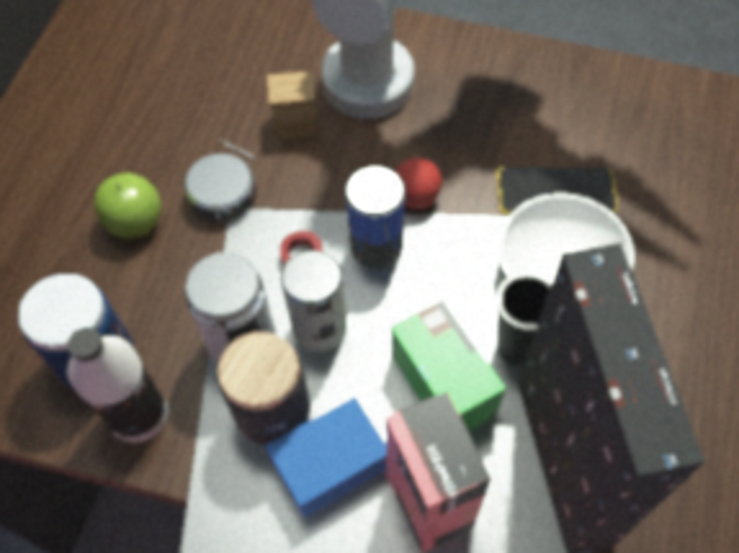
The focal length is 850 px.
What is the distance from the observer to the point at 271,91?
3.557 ft

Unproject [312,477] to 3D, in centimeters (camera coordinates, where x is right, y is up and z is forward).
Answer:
(-5.8, -20.5, 85.3)

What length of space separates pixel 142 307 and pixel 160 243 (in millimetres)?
91

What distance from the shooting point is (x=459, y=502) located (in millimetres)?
735

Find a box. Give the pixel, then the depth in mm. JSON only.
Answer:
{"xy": [603, 402], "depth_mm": 656}

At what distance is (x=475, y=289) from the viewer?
39.95 inches

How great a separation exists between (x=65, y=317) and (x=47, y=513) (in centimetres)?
83.7

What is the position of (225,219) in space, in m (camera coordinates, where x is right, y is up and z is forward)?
(-0.178, 0.069, 1.064)

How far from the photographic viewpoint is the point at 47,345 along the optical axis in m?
0.861

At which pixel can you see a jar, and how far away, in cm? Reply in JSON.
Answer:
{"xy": [263, 387], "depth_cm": 83.1}

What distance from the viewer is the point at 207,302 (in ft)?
2.817

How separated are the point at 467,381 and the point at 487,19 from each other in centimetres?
176.5

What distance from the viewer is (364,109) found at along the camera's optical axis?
1133 millimetres

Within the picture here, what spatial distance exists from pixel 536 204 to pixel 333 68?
1.113 ft

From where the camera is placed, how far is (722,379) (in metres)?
0.948

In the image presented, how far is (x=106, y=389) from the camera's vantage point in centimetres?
81.5

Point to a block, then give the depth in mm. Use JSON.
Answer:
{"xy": [292, 106], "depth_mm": 1085}

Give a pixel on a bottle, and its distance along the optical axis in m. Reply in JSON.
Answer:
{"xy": [117, 384], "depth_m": 0.818}
